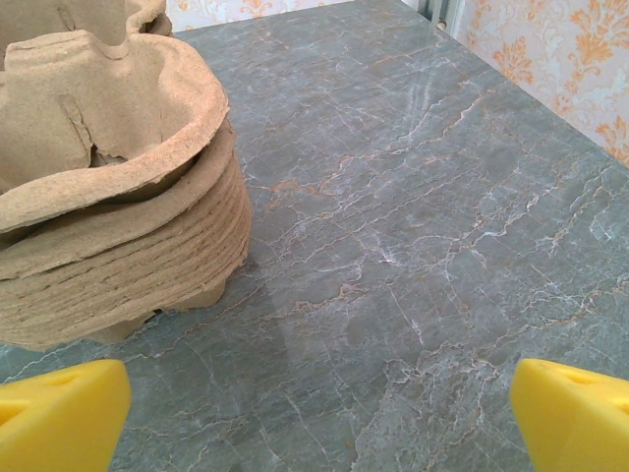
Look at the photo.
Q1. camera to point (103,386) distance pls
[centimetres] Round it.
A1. Depth: 8 centimetres.

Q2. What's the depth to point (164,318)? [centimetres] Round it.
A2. Estimated at 18 centimetres.

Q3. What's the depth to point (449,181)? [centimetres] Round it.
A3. 23 centimetres, roughly.

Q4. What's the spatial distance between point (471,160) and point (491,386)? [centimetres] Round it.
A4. About 14 centimetres, straight-line.

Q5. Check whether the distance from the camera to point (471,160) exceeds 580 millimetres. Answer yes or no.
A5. no

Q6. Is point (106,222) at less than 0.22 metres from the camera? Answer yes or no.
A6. yes

